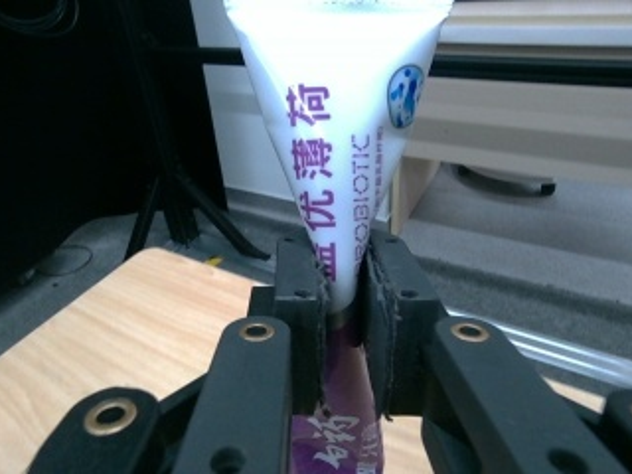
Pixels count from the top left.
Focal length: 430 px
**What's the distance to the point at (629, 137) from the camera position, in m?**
Approximately 1.076 m

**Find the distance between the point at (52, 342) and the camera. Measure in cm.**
Approximately 46.3 cm

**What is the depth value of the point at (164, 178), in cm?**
Approximately 146.4 cm

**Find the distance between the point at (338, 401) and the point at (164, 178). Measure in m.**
Approximately 1.480 m

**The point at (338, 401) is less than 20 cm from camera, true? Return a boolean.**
True

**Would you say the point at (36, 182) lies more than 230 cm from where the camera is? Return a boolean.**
False

